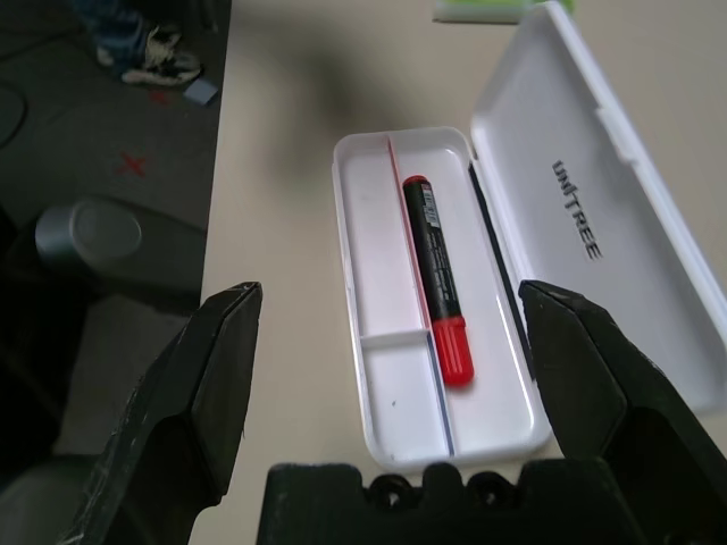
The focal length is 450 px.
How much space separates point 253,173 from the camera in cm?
28.5

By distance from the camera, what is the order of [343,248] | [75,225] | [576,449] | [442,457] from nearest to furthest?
[576,449] < [442,457] < [343,248] < [75,225]

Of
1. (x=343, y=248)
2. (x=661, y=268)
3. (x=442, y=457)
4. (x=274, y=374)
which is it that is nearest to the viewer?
(x=661, y=268)

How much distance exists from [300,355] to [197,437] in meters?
0.152

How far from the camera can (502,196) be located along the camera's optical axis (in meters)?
0.261

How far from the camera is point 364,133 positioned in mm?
301

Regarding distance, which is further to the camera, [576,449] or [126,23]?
[126,23]

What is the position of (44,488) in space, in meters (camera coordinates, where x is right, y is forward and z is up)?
(-0.212, 0.302, -0.147)

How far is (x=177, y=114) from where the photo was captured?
4.321 ft

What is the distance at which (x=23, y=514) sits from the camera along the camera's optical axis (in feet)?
0.952

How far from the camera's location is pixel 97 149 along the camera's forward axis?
1.258 m

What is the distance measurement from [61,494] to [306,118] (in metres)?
0.309

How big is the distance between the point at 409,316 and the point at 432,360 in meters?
0.027

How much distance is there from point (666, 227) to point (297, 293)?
0.561ft

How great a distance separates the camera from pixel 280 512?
0.056m

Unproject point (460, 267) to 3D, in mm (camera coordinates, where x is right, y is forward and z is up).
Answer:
(59, 252, 3)

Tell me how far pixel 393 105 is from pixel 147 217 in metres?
0.261

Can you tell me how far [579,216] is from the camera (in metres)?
0.202

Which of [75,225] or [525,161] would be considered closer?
[525,161]

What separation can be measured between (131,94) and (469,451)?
1.503 m

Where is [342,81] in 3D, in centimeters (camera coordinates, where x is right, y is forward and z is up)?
(-1.0, 32.5, 13.9)

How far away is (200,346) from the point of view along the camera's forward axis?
0.297ft

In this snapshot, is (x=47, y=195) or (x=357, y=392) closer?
(x=357, y=392)
